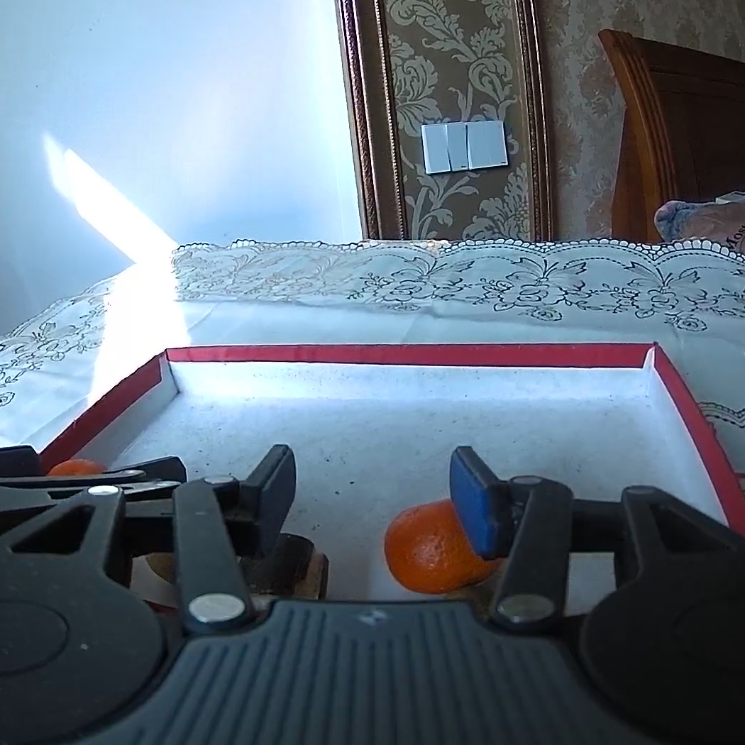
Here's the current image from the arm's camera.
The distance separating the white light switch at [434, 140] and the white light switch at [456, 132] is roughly 0.047 metres.
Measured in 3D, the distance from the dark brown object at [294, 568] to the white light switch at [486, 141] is 0.908 metres.
